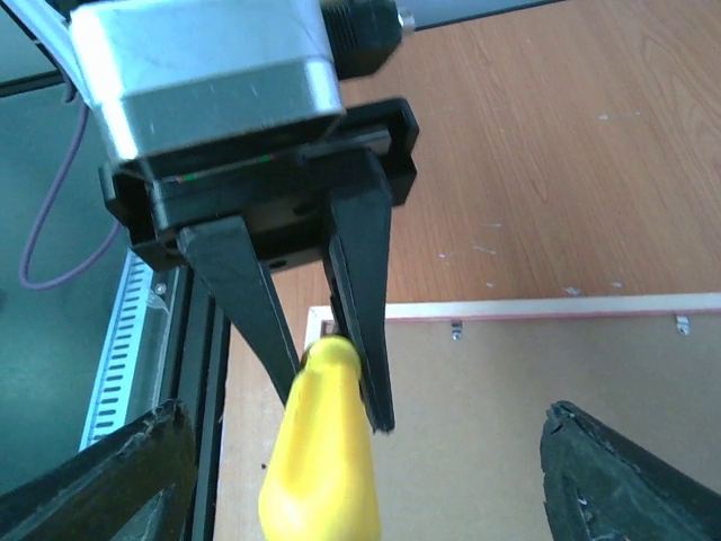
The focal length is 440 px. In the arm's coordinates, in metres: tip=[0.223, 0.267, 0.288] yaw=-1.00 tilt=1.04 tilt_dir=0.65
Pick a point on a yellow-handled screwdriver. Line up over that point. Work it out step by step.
Yellow-handled screwdriver: pixel (319, 496)
Where the gripper would land: (367, 418)
Offset right in the image ≈ -0.003 m
Offset up in the image ≈ -0.017 m
Image right, in the arm's axes = (cos(yaw), sin(yaw)) = (cos(-1.00), sin(-1.00)) = (0.540, -0.841)
Image up, in the arm's axes = (-sin(yaw), cos(yaw)) = (0.841, 0.540)
Move = offset right · image right + offset up · image up = -0.003 · (0.540, -0.841) + (-0.017) · (0.841, 0.540) = (-0.016, -0.007) m
Goal = tip + move = (0.223, 0.267) + (-0.016, -0.007) = (0.207, 0.260) m
Length of the move = √((-0.016)² + (-0.007)²) = 0.017 m
Lined up to begin with (within 0.02 m)? 0.017 < 0.02, so yes
